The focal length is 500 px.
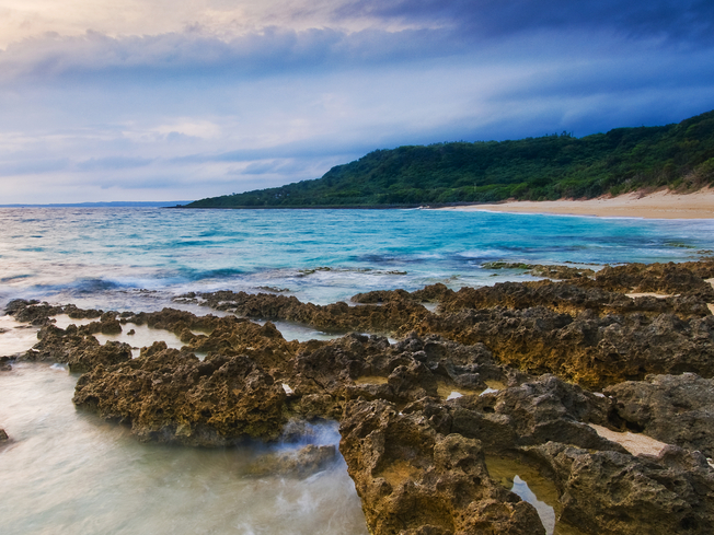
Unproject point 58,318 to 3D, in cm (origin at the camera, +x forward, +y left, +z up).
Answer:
(1067, 685, -119)

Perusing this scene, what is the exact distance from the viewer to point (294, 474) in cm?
453

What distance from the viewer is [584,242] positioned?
28.1 m

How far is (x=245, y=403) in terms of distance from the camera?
5038mm

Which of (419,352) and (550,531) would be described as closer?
(550,531)

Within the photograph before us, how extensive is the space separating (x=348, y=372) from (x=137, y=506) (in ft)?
9.23

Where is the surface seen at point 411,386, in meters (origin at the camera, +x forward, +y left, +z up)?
(5.63, -0.56, -1.32)

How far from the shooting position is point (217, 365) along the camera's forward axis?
18.0 ft

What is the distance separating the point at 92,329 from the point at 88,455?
4987 millimetres

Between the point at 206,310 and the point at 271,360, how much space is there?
233 inches

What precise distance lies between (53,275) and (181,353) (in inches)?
592

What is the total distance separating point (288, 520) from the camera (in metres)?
3.94

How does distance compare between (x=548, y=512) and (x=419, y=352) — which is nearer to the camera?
(x=548, y=512)

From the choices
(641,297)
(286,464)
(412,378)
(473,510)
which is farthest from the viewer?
(641,297)

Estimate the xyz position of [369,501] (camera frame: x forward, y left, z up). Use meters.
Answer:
(3.62, -0.07, -1.69)

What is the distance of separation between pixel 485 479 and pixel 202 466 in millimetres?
2670

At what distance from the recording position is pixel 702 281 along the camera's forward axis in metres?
11.2

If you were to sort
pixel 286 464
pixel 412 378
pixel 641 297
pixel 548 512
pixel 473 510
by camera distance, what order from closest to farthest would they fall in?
1. pixel 473 510
2. pixel 548 512
3. pixel 286 464
4. pixel 412 378
5. pixel 641 297

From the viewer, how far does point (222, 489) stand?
4297 millimetres

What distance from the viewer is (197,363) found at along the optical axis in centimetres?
553

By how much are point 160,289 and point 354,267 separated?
775 centimetres

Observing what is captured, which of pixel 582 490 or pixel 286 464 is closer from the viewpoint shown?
pixel 582 490

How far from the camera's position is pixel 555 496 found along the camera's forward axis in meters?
3.95
